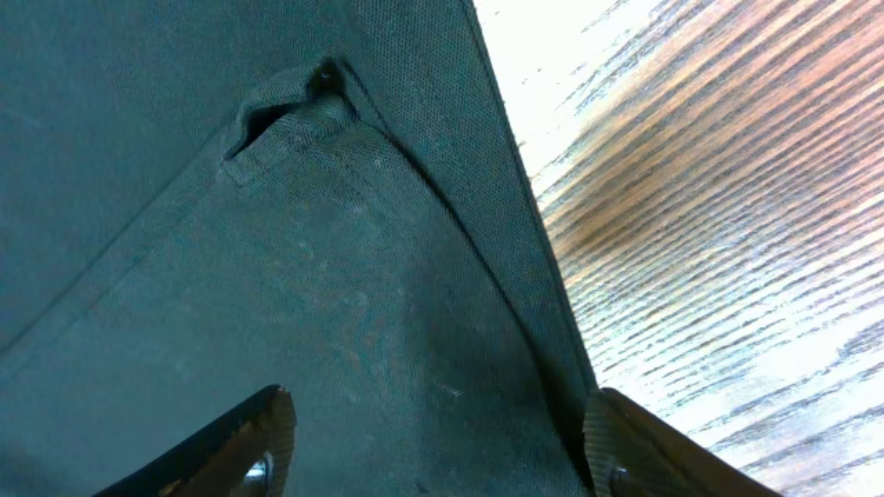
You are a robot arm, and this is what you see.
How far left or right of the fingertips is the black cloth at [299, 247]?
Answer:
Left 4.9 centimeters
In the gripper's frame of reference, is the black cloth up or down from the jaws' axis, and how much?
Answer:
Up 0.5 centimeters
Estimate the distance between the camera and the black cloth.
Answer:
Roughly 15.8 centimeters
